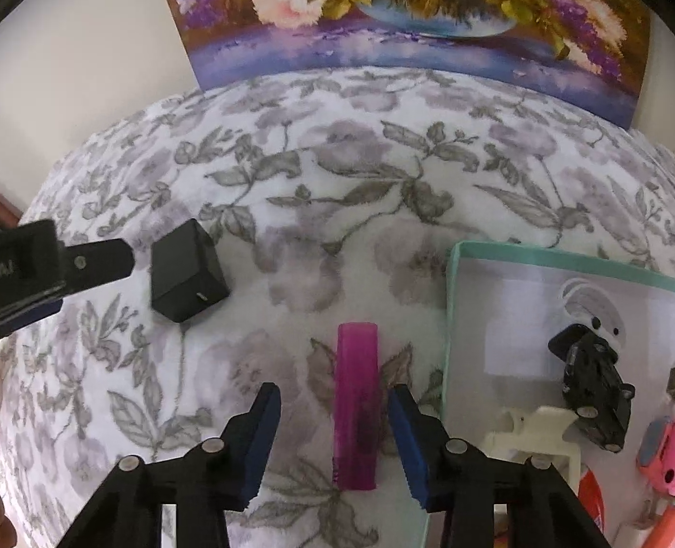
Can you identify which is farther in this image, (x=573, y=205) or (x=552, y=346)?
(x=573, y=205)

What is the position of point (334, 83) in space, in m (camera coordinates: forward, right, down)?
(0.266, -0.002, -0.205)

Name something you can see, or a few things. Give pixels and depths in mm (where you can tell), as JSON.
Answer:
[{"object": "teal-rimmed white tray", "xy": [451, 310], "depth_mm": 115}, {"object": "flower painting", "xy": [422, 24]}, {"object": "white clip", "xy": [537, 430], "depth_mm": 89}, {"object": "black toy car", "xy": [594, 387]}, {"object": "magenta bar", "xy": [358, 406], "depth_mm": 123}]

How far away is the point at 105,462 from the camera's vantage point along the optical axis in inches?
4.94

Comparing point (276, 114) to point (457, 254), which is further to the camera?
point (276, 114)

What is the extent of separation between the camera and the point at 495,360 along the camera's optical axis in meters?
0.128

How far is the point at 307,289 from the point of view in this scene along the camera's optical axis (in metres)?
0.162

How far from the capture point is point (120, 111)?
36.7 cm

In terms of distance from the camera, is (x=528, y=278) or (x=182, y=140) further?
(x=182, y=140)

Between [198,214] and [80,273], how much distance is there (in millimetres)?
130

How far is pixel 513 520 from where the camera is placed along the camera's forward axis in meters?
0.046

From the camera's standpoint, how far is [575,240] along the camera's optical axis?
15.0 cm

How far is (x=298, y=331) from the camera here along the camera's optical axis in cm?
15.2

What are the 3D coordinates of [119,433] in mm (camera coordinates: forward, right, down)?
(135, -148, 102)

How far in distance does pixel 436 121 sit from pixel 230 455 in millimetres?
261

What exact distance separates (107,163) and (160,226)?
0.781 ft

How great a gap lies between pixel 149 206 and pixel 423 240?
0.751 ft

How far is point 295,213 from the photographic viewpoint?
0.609 ft
